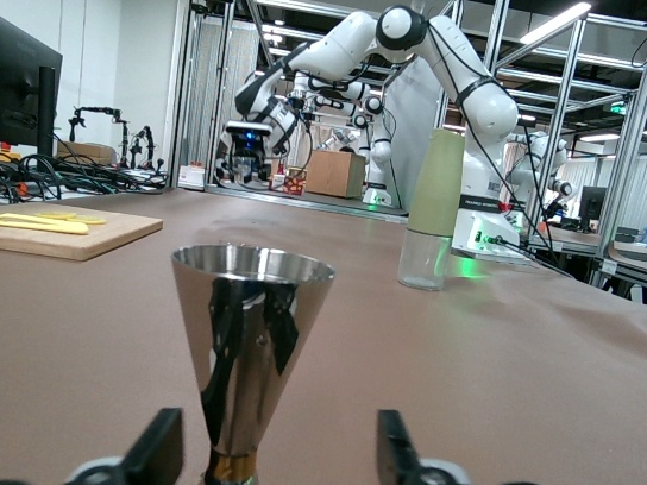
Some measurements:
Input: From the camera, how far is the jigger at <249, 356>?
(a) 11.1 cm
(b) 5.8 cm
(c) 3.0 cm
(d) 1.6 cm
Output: a
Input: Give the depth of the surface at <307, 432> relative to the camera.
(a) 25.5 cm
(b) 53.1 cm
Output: a
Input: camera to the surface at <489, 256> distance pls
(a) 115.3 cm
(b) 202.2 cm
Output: a
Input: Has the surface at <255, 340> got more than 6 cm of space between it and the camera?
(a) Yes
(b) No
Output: a
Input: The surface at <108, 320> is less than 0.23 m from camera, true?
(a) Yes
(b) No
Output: b
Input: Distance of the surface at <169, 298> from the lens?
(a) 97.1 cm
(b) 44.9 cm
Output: b
